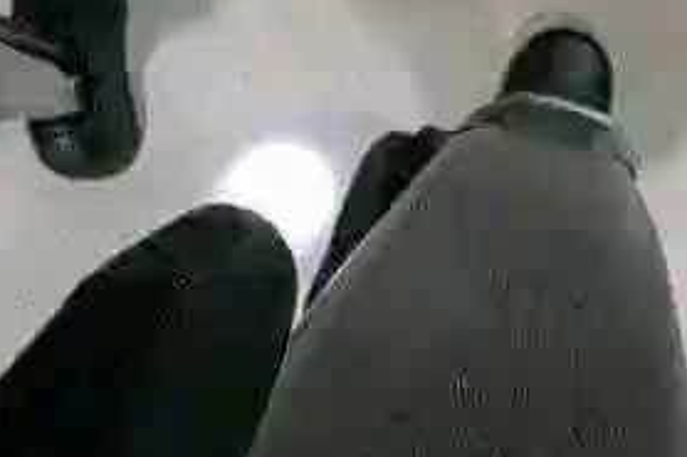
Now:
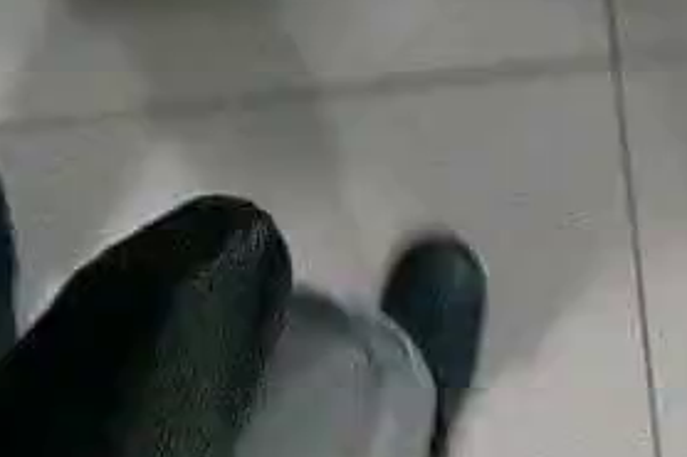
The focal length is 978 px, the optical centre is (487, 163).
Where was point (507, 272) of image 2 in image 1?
[644, 80]
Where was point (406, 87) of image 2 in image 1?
out of view
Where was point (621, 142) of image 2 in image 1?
out of view
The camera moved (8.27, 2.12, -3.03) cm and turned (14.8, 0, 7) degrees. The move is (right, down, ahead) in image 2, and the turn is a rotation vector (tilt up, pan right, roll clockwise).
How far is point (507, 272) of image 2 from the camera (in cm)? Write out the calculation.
Match in image 1: (644, 80)
Lens distortion: small
Without the rotation = (644, 80) rotated by (-14.8, 0, -7) degrees = (650, 315)
Disparity in x = 650 - 507 = 143 px
Pixels from centre = 650 - 487 = 163 px
Depth = (focal length · move right - pixels from centre · move ahead) / disparity = (978 · 8.27 - 163 · (-3.03)) / 143 = (8088.06 - (-493.89)) / 143 = 8581.95 / 143 = 60.0 cm
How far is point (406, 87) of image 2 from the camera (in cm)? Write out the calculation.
Match in image 1: out of view, so can't triangulate
Depth ≈ 60.9 cm
